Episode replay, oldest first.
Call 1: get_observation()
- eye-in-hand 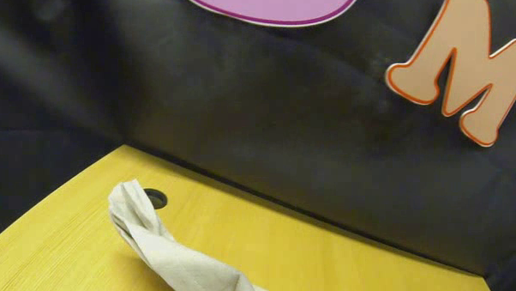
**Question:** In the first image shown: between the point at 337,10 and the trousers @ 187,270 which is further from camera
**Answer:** the point at 337,10

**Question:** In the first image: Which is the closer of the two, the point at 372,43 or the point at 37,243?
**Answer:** the point at 37,243

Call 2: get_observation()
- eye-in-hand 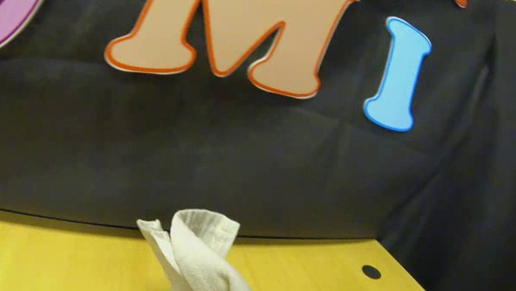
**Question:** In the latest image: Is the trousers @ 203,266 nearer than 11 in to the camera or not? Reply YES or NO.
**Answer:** YES

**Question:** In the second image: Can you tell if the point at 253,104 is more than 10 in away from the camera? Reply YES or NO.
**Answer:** YES

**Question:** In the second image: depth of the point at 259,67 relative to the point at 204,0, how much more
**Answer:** 2.9 in

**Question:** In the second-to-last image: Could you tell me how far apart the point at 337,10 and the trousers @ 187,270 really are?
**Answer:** 15.9 in

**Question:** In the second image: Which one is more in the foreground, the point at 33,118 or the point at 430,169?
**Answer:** the point at 33,118

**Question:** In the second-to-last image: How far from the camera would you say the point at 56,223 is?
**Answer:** 12.5 in

